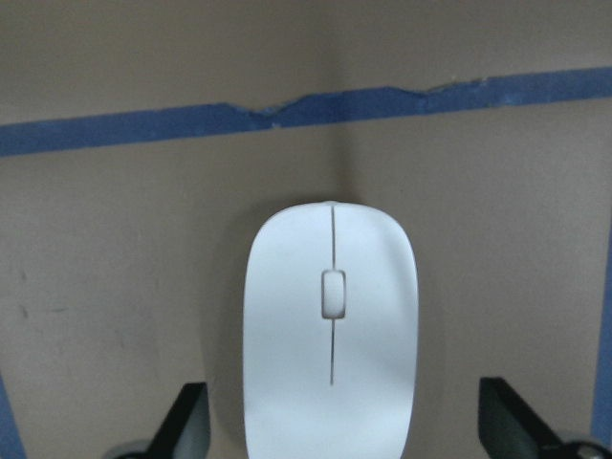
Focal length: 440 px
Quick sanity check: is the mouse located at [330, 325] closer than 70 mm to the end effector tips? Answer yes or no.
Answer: yes
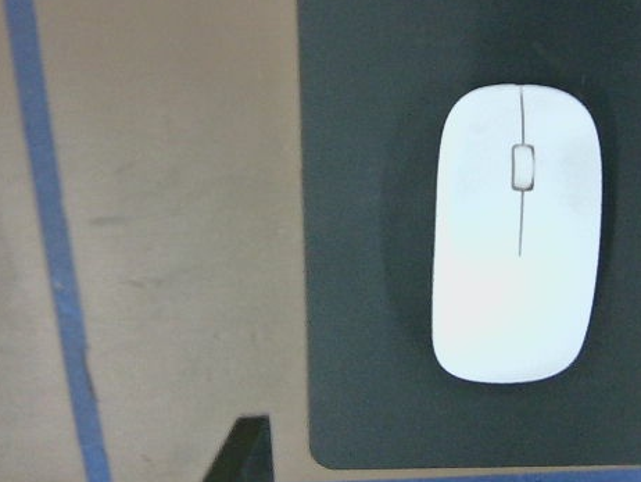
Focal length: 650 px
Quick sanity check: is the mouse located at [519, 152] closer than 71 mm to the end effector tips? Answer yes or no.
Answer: no
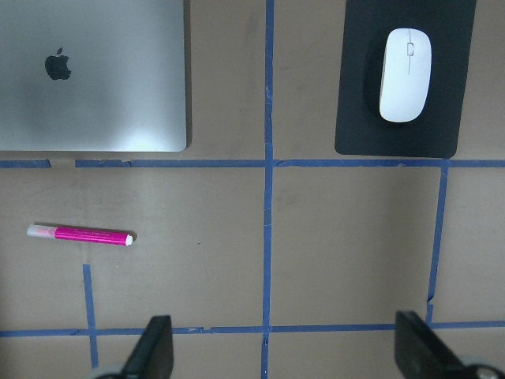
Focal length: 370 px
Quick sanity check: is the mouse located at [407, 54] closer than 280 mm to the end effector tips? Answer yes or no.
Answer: no
